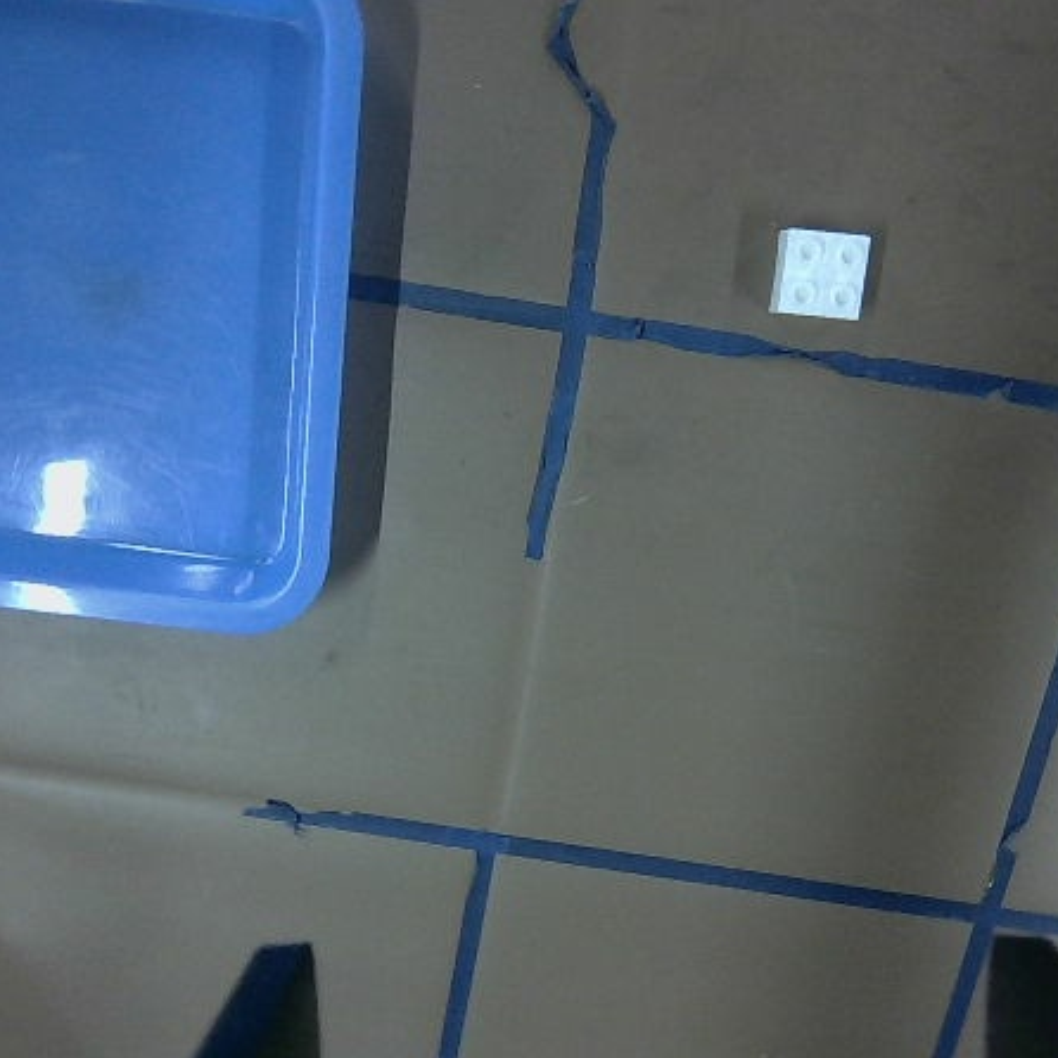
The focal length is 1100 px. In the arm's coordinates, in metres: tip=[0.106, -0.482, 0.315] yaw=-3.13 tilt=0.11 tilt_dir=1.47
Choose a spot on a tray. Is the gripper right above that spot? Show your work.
Tray: at (60, 307)
Going straight down, the gripper lands at: (603, 552)
Error right in the image ≈ -0.219 m
Error up in the image ≈ 0.107 m
Image right, in the arm's axes = (cos(yaw), sin(yaw)) = (cos(-3.13), sin(-3.13)) = (-1.000, -0.012)
Image up, in the arm's axes = (-sin(yaw), cos(yaw)) = (0.012, -1.000)
Move = error right × image right + error up × image up = -0.219 × (-1.000, -0.012) + 0.107 × (0.012, -1.000) = (0.220, -0.104) m
Goal = tip + move = (0.106, -0.482) + (0.220, -0.104) = (0.326, -0.586) m
Distance to move = √(0.220² + (-0.104)²) = 0.243 m
Lined up (within 0.02 m)? 0.243 ≥ 0.02, so no
